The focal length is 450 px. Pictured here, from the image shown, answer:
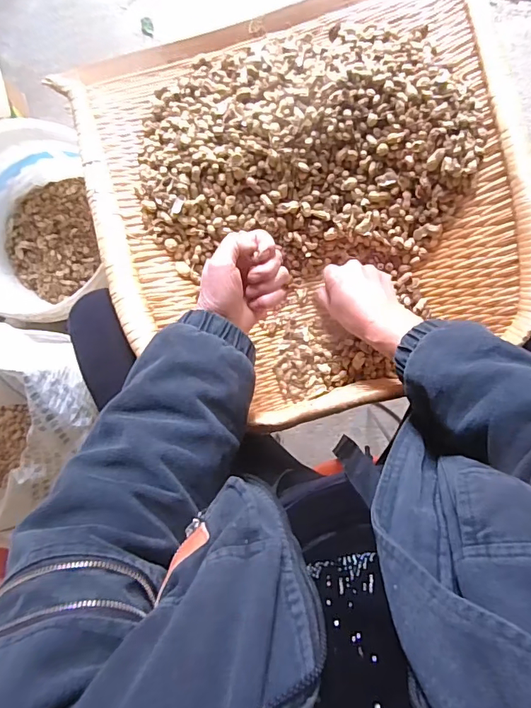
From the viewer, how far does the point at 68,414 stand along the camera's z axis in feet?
1.80

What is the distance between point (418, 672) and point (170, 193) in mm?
497

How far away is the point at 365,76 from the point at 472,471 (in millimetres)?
442

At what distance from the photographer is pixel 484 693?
7.10 inches

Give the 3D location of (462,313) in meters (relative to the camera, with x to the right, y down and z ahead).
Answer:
(0.238, -0.049, 0.518)

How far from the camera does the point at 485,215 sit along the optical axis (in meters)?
0.48

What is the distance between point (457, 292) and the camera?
0.52 metres

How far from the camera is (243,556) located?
29.3cm

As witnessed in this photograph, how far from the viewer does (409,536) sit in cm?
27.9

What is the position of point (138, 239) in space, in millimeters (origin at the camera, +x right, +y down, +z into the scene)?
(-148, -137, 539)

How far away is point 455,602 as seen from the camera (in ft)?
0.72

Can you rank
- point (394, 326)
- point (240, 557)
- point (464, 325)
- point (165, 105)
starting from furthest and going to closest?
point (165, 105) > point (394, 326) > point (464, 325) > point (240, 557)

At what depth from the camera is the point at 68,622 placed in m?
0.26

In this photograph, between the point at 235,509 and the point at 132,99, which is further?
the point at 132,99

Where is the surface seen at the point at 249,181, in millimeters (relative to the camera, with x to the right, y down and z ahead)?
(-18, -209, 536)

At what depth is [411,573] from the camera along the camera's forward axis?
24.7cm

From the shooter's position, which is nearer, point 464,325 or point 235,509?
point 235,509

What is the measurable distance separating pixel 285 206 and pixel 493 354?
307mm

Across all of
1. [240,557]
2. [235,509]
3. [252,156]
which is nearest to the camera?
[240,557]

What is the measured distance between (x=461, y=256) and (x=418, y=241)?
0.183ft

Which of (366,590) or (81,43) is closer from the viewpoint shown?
(366,590)

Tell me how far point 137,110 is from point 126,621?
0.58m

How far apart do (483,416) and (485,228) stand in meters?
0.25
